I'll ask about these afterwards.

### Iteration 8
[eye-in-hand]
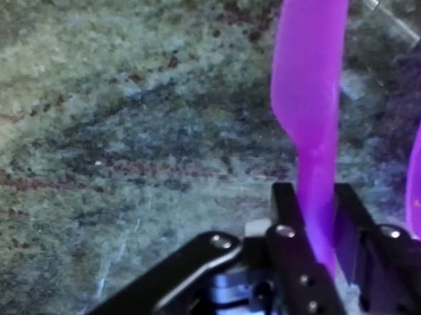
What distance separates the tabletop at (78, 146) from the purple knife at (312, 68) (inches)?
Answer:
~4.3 in
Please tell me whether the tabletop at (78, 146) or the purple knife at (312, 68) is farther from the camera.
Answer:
the tabletop

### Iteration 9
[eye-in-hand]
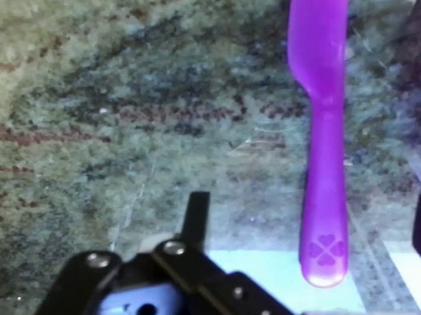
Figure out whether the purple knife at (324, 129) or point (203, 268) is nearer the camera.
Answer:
point (203, 268)
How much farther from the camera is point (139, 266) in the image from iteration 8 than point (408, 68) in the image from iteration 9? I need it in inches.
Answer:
1.5 in
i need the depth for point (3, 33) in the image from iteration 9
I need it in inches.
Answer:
~7.2 in
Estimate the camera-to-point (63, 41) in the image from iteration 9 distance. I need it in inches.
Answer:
~7.2 in
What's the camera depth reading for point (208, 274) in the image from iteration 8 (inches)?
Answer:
~4.2 in
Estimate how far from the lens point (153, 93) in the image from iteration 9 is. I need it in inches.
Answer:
~7.4 in
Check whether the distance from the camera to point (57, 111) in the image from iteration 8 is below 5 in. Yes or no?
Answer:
no
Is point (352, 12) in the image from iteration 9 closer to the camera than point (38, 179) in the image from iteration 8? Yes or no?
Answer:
yes
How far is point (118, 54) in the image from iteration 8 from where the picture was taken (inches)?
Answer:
~7.4 in
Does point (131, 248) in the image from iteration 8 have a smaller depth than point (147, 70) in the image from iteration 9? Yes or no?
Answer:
no
